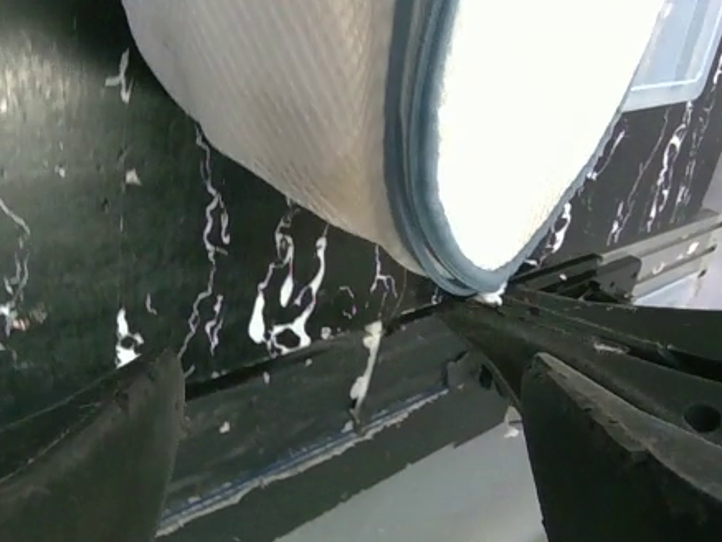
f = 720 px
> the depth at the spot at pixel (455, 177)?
17.6cm
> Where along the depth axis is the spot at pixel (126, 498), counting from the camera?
11.2cm
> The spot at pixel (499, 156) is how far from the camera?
19.1cm
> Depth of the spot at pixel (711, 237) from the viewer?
73.6cm
